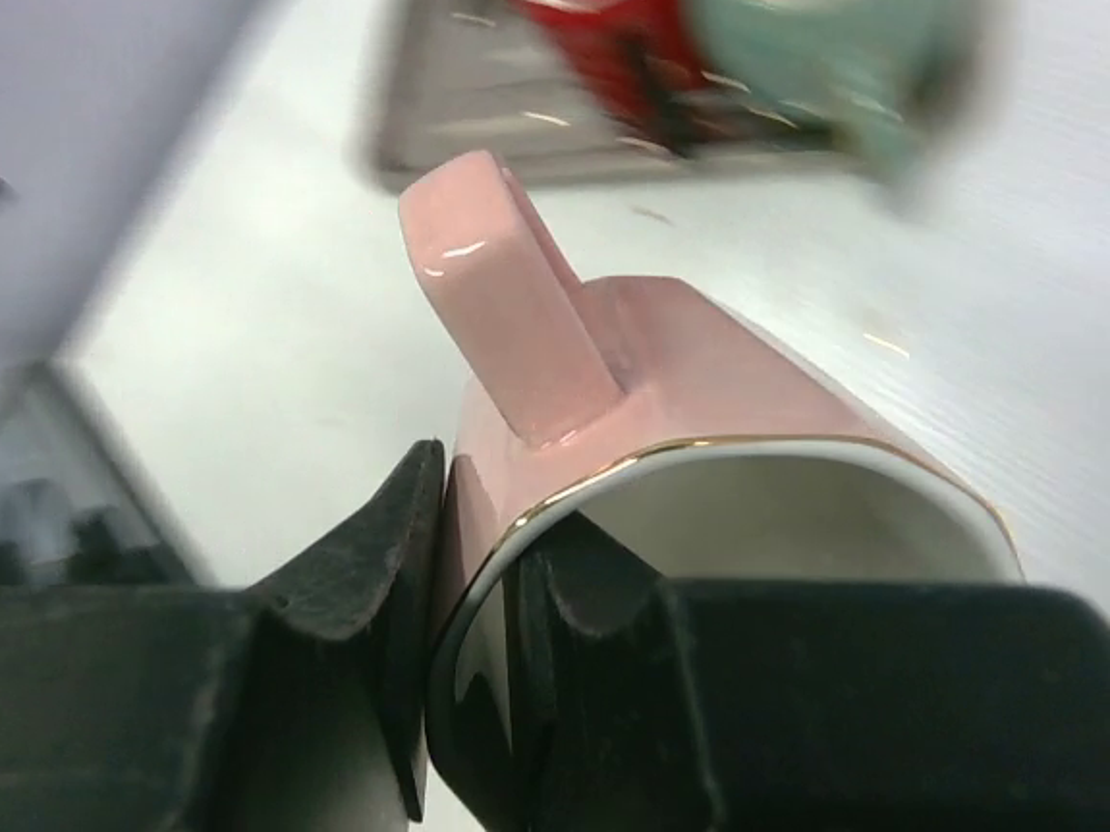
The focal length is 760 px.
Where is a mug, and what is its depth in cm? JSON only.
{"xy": [825, 6], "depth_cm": 27.8}
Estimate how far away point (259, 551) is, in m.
0.484
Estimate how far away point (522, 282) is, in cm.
9.2
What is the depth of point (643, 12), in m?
0.334
